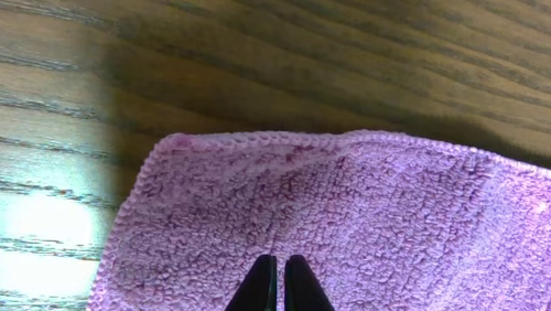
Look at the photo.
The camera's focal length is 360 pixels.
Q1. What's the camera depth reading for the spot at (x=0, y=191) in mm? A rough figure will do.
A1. 89

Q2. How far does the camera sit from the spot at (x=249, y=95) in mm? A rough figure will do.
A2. 100

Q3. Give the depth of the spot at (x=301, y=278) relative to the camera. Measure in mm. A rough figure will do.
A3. 78

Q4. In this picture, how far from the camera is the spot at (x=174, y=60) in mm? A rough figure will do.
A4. 92

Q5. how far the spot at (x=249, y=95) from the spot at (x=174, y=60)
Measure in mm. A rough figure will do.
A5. 22

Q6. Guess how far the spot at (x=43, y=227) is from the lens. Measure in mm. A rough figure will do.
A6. 95

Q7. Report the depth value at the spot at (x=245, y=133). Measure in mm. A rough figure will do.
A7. 101

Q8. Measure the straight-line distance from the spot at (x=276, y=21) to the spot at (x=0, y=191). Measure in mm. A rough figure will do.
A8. 83

